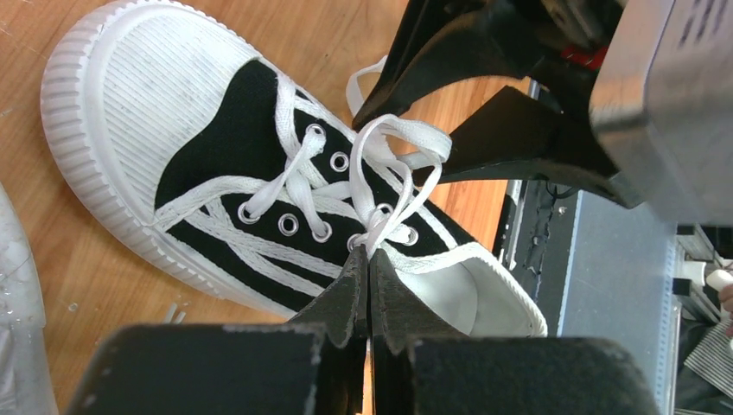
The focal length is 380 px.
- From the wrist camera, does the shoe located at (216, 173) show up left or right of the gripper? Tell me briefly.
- Left for the shoe located at (216, 173).
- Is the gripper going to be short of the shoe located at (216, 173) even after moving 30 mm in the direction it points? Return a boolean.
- False
